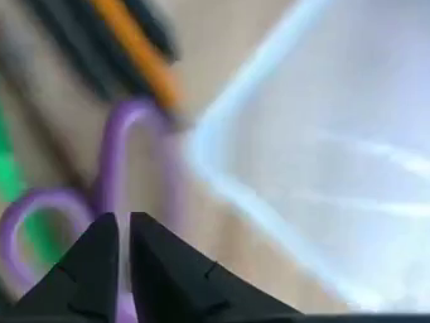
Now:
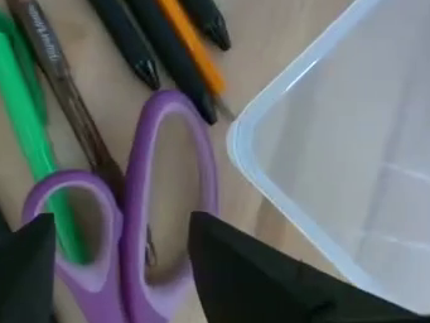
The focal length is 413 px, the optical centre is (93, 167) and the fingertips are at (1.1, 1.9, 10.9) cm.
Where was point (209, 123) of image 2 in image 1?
[171, 130]
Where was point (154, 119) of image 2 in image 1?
[119, 131]
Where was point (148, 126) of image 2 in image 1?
[113, 138]
